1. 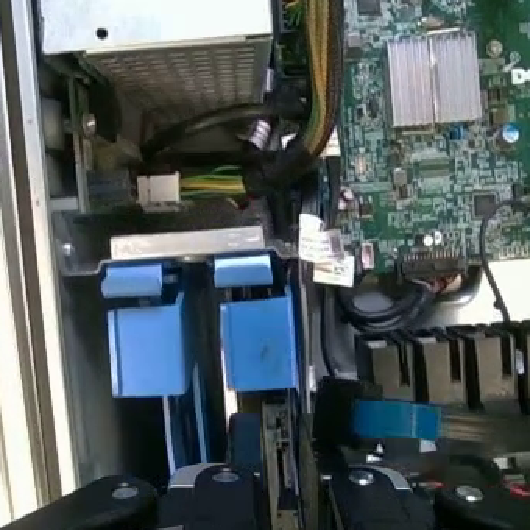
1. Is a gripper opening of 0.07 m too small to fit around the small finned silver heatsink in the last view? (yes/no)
no
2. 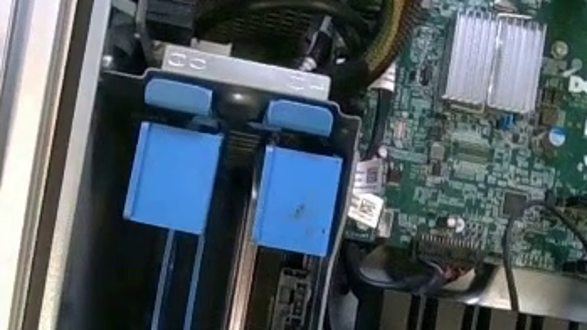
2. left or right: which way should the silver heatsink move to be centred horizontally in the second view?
left
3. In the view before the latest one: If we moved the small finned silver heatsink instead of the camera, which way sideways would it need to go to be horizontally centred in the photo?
left
